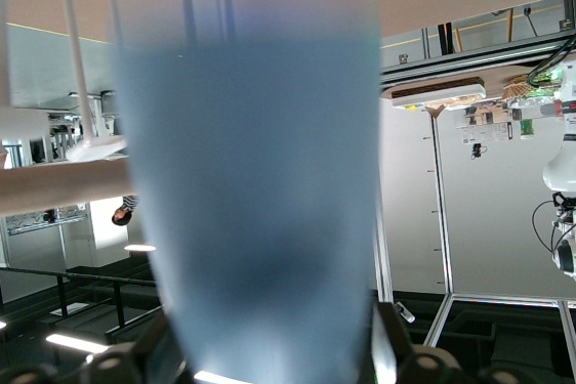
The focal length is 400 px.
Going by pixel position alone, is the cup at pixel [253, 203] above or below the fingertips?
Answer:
above
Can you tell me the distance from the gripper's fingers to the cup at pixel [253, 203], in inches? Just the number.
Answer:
3.0
